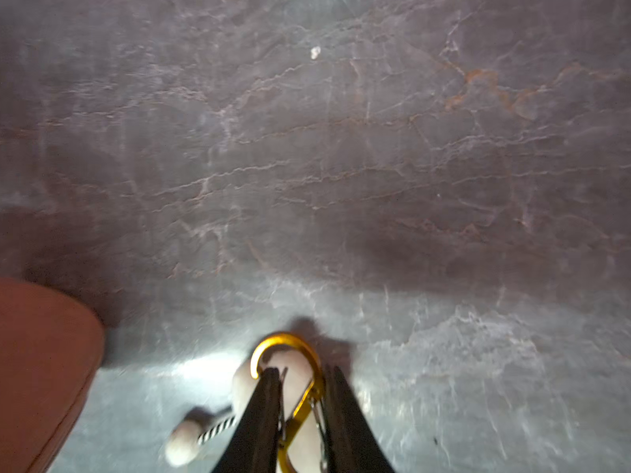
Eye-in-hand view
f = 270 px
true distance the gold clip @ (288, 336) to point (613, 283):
18 cm
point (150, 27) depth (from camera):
18 cm
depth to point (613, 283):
15 cm
